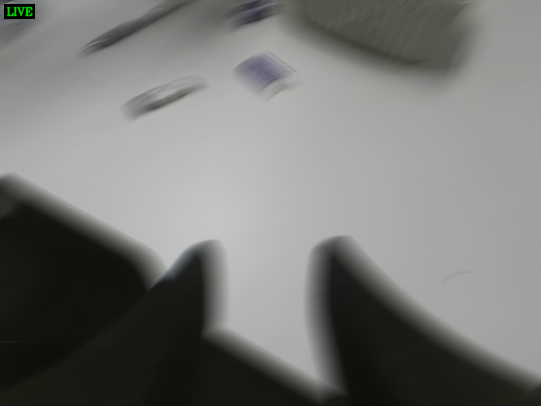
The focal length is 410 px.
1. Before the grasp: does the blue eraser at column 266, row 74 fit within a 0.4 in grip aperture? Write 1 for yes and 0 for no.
0
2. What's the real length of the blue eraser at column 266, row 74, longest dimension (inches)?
2.1 in
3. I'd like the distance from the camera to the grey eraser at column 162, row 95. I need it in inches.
16.3 in
